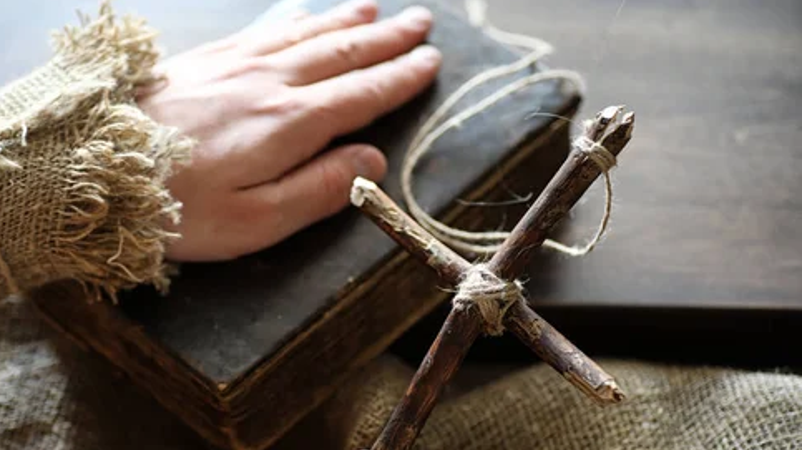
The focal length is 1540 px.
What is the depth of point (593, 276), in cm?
73.2
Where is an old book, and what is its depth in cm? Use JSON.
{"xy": [331, 266], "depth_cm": 66.8}
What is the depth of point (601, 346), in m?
0.750
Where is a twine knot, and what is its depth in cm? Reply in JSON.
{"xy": [487, 298], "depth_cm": 56.9}
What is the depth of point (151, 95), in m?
0.683
